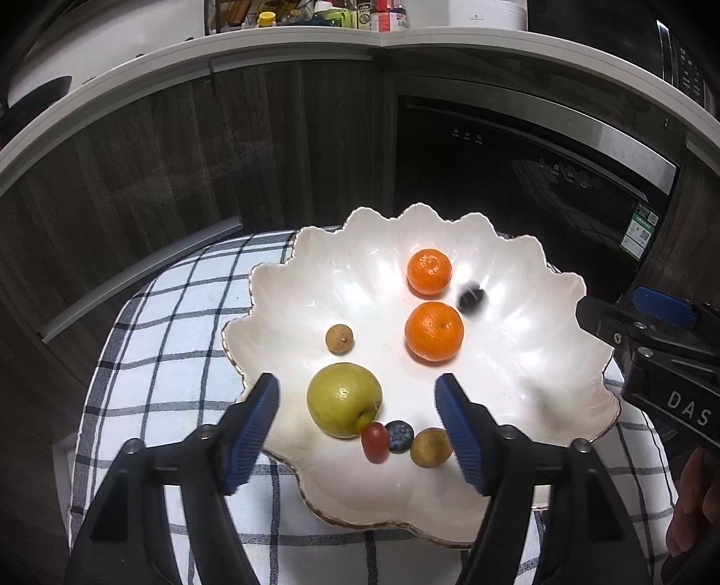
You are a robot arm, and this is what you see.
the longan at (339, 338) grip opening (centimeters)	2
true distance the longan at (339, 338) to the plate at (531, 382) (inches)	6
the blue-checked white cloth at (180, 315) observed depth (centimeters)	26
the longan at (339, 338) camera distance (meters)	0.21
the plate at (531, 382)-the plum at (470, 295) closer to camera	plate
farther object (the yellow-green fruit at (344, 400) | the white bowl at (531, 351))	white bowl
